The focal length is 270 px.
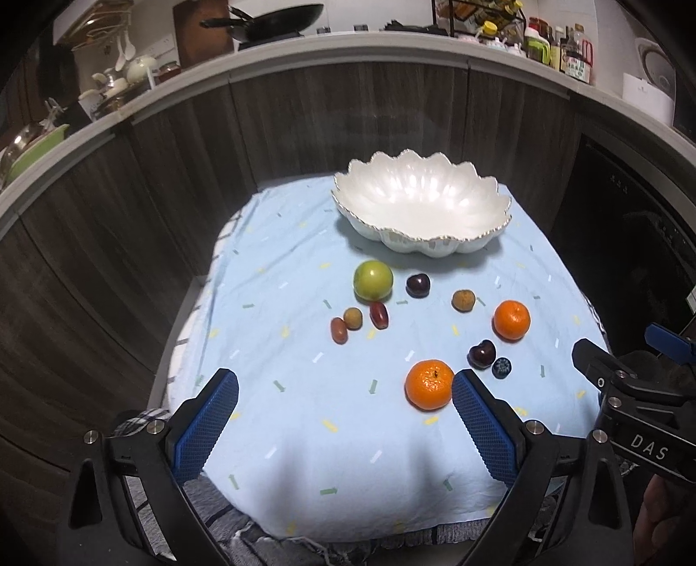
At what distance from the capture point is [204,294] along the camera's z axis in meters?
0.35

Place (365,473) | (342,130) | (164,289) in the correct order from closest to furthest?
(365,473) → (342,130) → (164,289)

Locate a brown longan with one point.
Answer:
(462, 300)

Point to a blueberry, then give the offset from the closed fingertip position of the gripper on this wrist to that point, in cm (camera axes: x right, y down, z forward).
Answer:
(502, 367), offset (16.4, 4.0, 10.6)

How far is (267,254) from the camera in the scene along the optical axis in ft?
1.29

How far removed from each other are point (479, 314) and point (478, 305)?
0.01 metres

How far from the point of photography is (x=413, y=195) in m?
0.47

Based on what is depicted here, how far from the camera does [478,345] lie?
0.27 metres

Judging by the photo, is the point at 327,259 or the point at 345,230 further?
the point at 345,230

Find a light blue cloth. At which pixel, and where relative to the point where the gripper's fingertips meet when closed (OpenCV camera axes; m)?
(305, 412), offset (-0.038, 0.077, 0.109)

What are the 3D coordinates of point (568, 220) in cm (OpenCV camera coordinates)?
(74.2, -25.1, 63.2)

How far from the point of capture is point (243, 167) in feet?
2.15

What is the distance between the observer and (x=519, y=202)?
0.72 m

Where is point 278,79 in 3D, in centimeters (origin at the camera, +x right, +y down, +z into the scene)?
(-15.9, -51.7, 46.9)

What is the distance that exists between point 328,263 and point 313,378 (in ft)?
0.56

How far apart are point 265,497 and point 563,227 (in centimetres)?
103.1

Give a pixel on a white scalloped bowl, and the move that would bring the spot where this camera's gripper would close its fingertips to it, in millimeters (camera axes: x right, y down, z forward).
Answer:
(417, 205), offset (132, -199, 325)

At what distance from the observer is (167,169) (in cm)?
61.6

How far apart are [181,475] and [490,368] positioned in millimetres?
284

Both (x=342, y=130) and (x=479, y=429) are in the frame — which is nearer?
(x=479, y=429)

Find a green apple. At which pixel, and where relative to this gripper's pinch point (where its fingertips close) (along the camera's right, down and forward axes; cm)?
(373, 280), offset (3.2, -5.2, 16.9)

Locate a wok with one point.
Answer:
(278, 18)

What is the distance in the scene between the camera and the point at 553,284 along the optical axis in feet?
1.00
